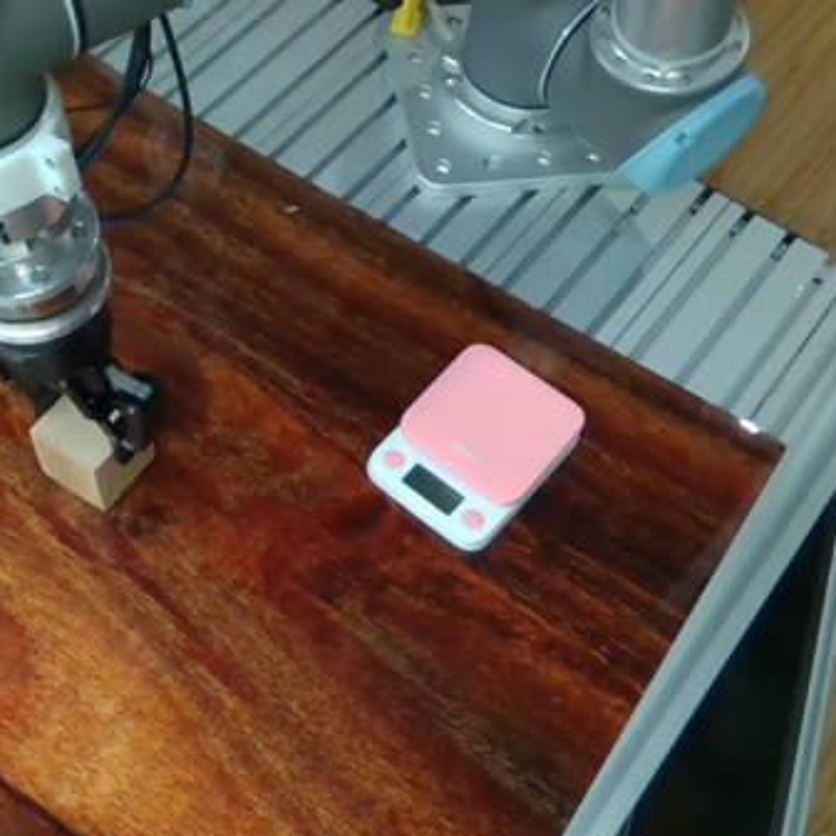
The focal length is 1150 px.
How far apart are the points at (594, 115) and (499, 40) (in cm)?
11.2
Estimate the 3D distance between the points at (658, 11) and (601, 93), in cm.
9.5
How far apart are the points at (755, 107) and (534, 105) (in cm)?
18.5
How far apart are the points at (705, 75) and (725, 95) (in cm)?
2.9
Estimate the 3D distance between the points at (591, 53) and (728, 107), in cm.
10.8
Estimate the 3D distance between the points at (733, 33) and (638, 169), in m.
0.121
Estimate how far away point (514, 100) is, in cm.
98.5
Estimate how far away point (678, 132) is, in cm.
84.7
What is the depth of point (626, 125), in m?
0.869
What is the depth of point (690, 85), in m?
0.821
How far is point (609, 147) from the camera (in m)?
0.899
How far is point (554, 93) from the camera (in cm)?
92.0
